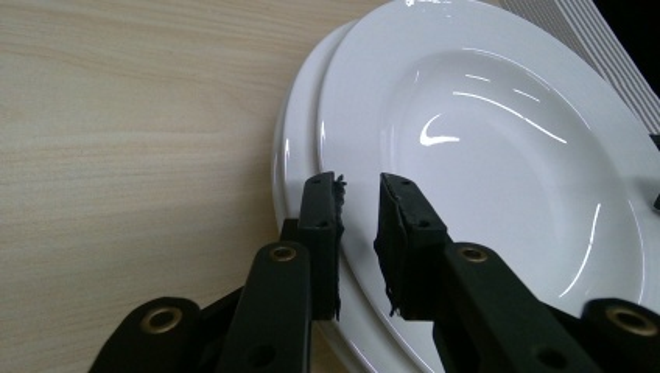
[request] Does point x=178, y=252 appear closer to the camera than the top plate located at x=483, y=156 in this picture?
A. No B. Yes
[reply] B.
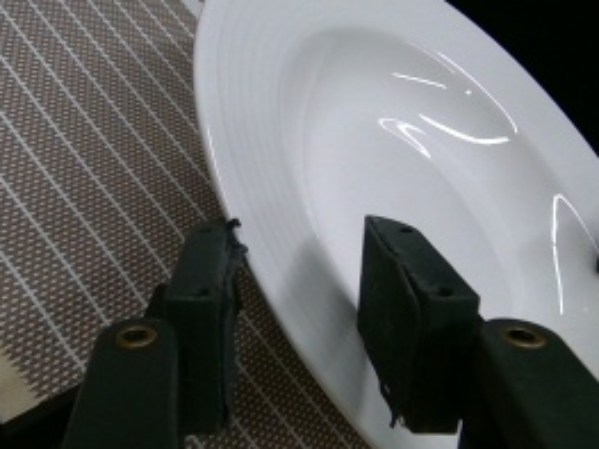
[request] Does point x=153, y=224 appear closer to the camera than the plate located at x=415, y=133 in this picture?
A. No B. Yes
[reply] B.
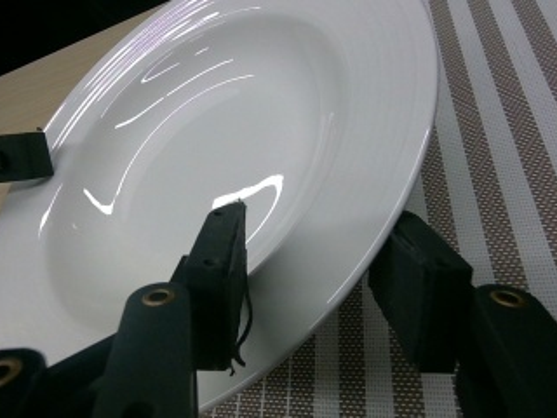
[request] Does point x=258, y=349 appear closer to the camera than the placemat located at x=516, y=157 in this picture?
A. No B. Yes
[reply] B.
